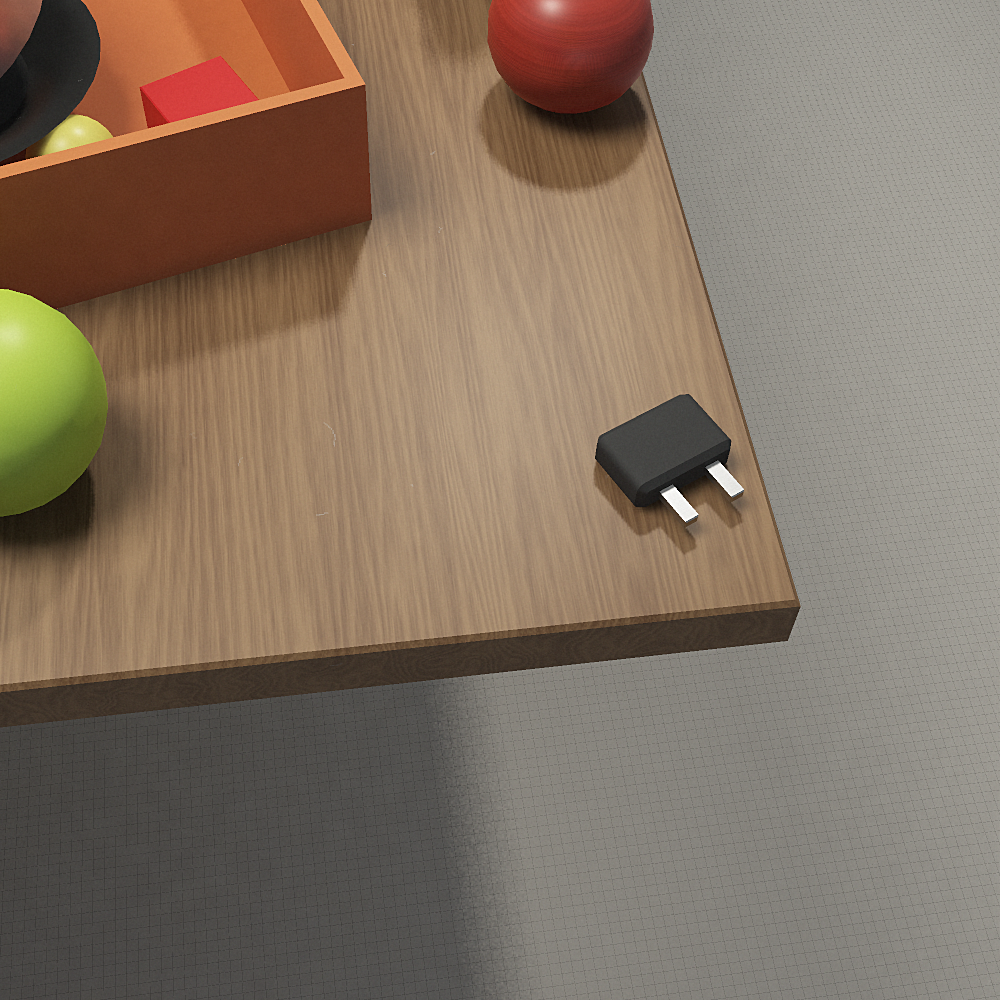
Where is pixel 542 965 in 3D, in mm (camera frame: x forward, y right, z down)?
(1372, 38, 420)

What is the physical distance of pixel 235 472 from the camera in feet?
1.94

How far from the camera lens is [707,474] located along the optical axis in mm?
588

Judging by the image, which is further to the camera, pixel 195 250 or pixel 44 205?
pixel 195 250

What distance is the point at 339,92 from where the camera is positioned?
23.93 inches

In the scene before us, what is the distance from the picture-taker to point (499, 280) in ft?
2.14

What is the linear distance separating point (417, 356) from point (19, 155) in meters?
0.21

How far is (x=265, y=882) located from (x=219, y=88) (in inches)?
36.49

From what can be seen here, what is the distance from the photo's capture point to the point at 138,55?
0.72 meters

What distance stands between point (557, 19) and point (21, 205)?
0.24m

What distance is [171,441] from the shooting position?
598 mm

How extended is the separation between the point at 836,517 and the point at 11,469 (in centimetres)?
125.9

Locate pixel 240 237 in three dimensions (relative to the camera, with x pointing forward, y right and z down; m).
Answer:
(0.647, -0.110, -0.112)

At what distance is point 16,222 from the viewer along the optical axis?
0.59 metres

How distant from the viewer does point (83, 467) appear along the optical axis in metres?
0.56

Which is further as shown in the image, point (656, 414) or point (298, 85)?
point (298, 85)

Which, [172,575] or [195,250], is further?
[195,250]

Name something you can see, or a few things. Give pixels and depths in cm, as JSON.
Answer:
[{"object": "plug", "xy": [668, 456], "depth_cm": 58.3}]
